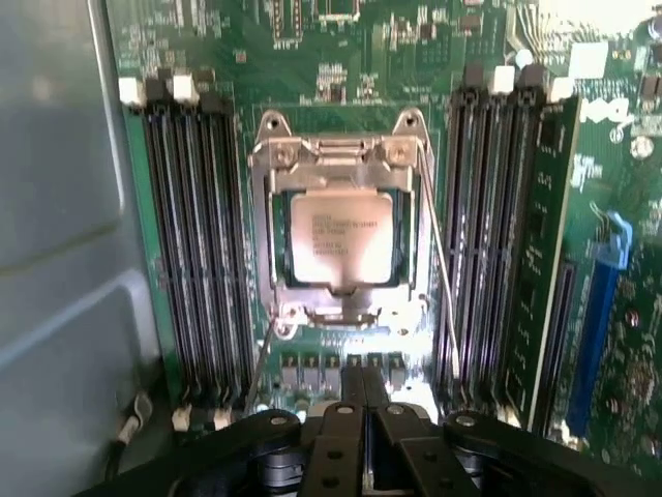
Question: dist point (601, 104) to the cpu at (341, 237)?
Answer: around 4.5 in

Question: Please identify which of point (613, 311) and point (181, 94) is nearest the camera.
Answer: point (181, 94)

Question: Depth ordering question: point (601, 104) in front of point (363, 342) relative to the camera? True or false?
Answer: true

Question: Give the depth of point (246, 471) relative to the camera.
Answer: around 3.5 in

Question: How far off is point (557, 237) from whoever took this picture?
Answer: around 5.7 in

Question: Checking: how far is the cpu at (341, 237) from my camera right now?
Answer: around 6.8 in

